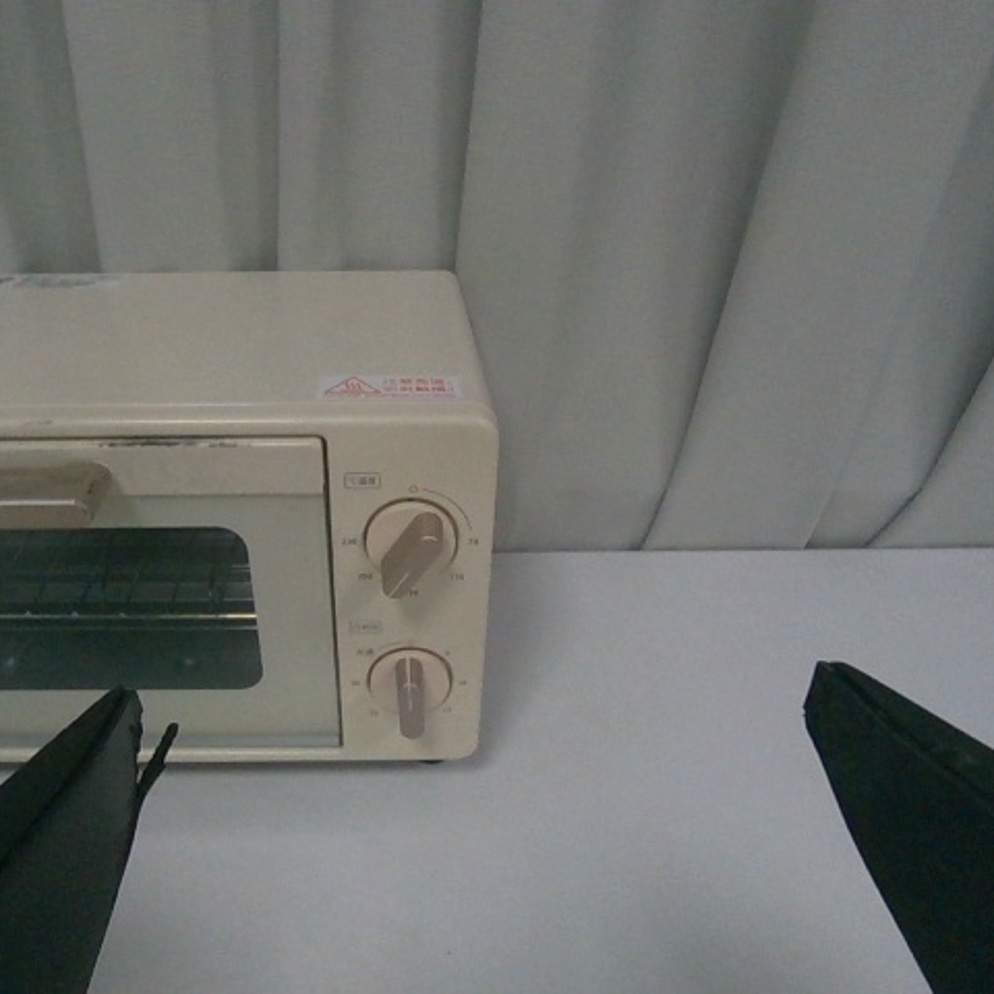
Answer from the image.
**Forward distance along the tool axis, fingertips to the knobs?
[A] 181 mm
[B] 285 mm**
A

